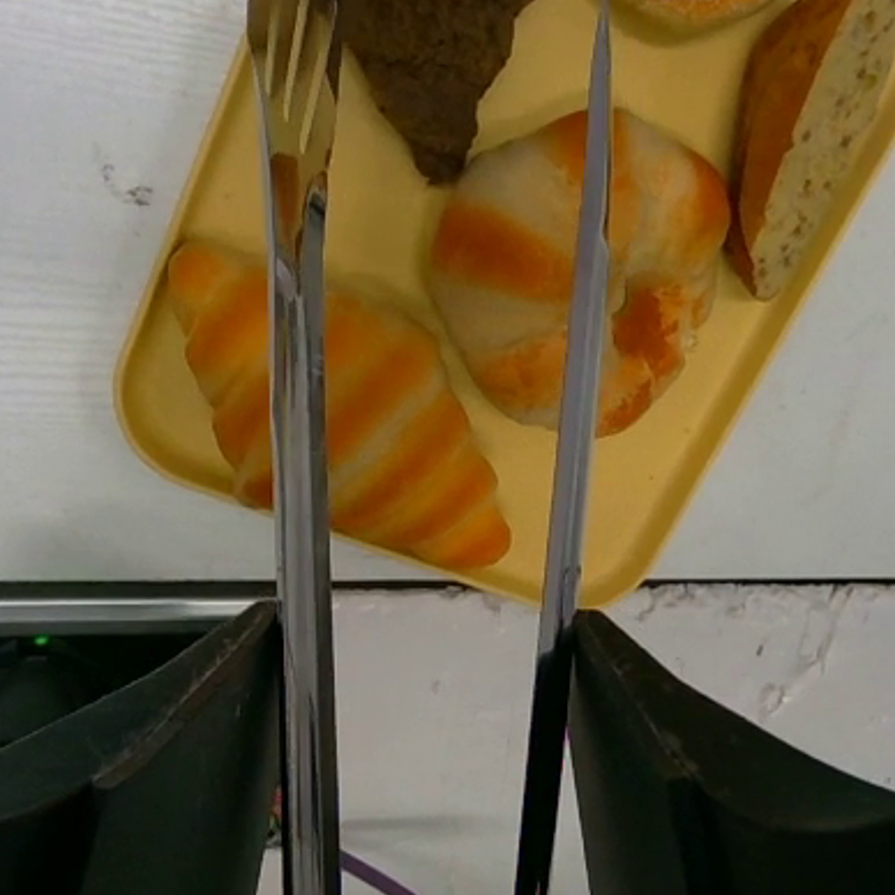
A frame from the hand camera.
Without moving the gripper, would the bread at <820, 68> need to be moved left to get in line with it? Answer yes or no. Yes
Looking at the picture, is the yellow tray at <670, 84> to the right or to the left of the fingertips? Right
